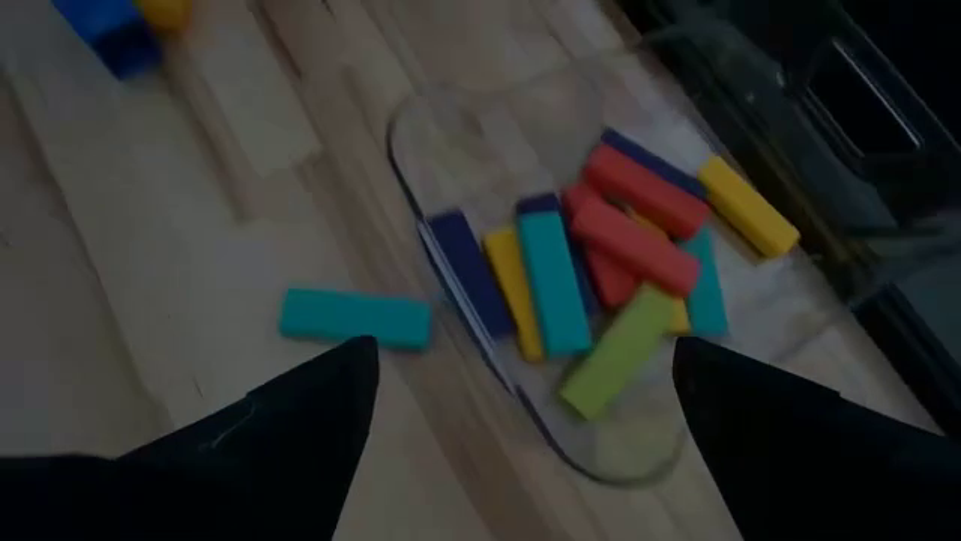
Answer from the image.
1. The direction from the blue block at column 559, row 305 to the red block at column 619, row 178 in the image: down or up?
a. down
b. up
b. up
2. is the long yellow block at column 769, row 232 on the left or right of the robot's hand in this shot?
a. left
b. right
b. right
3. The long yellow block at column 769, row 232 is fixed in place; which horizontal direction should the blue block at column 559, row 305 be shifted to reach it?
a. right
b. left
a. right
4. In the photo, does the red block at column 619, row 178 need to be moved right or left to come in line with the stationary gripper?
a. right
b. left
b. left
